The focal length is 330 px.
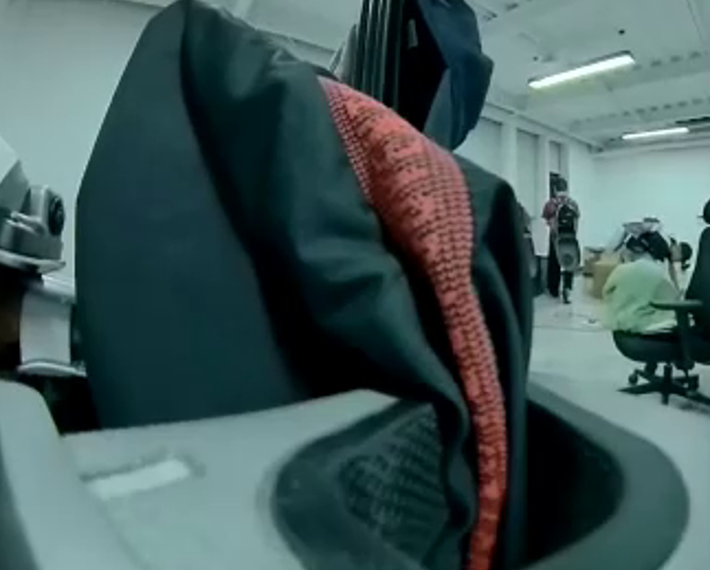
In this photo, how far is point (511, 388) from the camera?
86 mm

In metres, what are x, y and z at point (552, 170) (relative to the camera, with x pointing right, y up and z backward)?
(2.472, 1.426, -3.532)

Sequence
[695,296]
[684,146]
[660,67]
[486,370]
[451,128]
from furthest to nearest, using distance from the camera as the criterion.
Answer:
[684,146], [660,67], [695,296], [451,128], [486,370]

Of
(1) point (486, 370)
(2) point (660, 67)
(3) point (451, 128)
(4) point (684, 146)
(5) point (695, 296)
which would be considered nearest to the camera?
(1) point (486, 370)

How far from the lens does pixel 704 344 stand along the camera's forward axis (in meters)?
0.988

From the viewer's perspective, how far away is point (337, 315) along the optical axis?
100 millimetres

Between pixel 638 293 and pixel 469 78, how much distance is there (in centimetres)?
171.8

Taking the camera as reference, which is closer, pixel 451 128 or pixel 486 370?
pixel 486 370

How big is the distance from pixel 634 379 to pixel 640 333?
1.728ft

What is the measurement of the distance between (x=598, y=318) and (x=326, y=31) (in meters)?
3.975

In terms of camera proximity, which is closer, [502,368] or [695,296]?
[502,368]

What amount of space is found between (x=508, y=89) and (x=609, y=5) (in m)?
1.864

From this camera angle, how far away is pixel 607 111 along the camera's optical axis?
293.0cm

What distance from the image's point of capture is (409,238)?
0.302ft

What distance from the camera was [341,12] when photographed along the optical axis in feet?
7.807

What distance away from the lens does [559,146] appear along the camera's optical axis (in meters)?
3.519

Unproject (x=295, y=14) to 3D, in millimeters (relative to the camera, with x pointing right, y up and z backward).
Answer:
(-726, 2298, -2488)

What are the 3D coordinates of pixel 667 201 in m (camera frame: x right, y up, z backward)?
(3.677, 0.855, -2.701)

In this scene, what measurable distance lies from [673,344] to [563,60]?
3122 millimetres

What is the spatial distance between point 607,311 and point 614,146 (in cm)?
313.0

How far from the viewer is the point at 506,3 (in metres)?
1.867

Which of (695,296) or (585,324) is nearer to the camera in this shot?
(695,296)

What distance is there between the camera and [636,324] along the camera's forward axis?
129.3 centimetres
